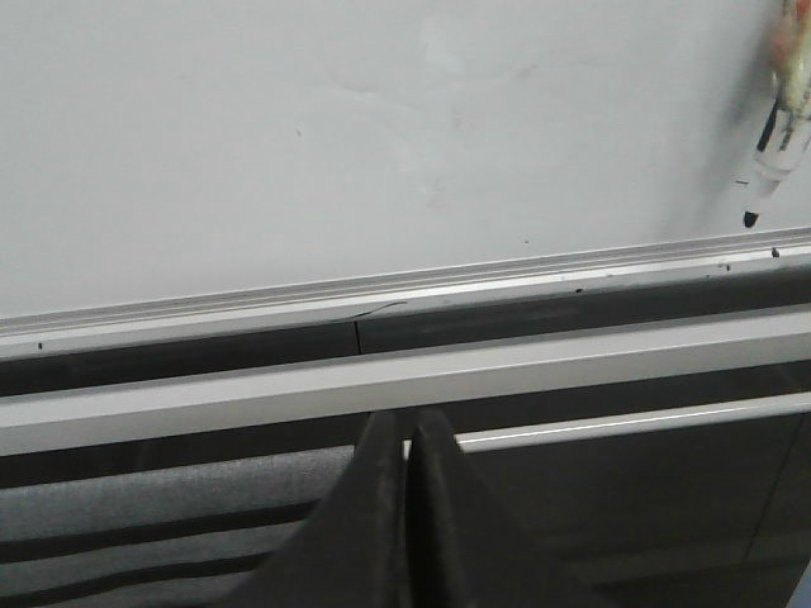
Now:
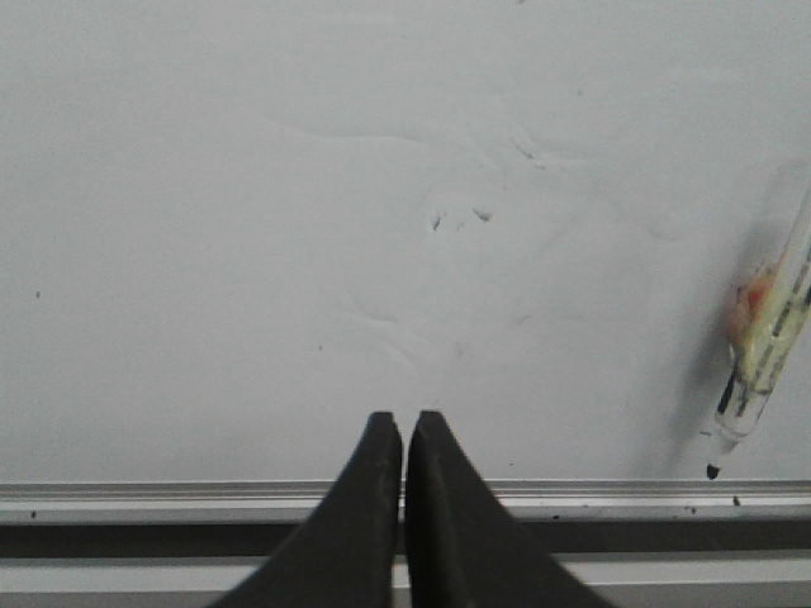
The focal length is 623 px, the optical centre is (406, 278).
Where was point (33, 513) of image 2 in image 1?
[40, 344]
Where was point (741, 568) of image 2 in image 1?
[778, 323]
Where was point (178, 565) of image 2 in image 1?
[202, 379]
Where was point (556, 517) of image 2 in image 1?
[579, 290]
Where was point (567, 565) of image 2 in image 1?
[587, 340]
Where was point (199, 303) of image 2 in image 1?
[151, 95]
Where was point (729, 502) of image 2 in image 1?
[767, 254]
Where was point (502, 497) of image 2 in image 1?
[518, 278]
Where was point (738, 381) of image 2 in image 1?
[781, 110]
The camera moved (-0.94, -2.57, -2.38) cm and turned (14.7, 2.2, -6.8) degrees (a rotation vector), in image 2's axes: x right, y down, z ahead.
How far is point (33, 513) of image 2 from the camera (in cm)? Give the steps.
Match in image 1: (40, 344)
Lens distortion: small
Without the rotation = (40, 344) rotated by (-14.7, -2.2, 6.8) degrees = (-30, 467)
Disparity in x = -30 - 33 = -63 px
Pixels from centre = -30 - 406 = -436 px
Depth = (focal length * move right - pixels from centre * move ahead) / disparity = (623 * (-0.94) - (-436) * (-2.38)) / (-63) = (-585.62 - 1037.68) / (-63) = -1623.3 / (-63) = 25.8 cm
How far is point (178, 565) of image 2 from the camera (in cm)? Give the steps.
Match in image 1: (202, 379)
Lens distortion: small
Without the rotation = (202, 379) rotated by (-14.7, -2.2, 6.8) degrees = (137, 527)
Disparity in x = 137 - 178 = -41 px
Pixels from centre = 137 - 406 = -269 px
Depth = (focal length * move right - pixels from centre * move ahead) / disparity = (623 * (-0.94) - (-269) * (-2.38)) / (-41) = (-585.62 - 640.22) / (-41) = -1225.84 / (-41) = 29.9 cm
